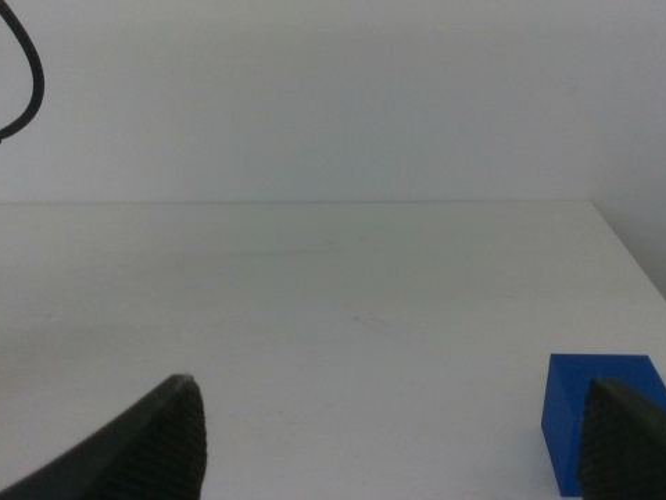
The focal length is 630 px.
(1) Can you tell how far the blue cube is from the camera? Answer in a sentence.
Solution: Relative to the camera, the blue cube sits at a depth of 31.7 cm.
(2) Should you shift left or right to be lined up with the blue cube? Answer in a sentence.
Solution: To grasp the blue cube, the jaws have to slide right.
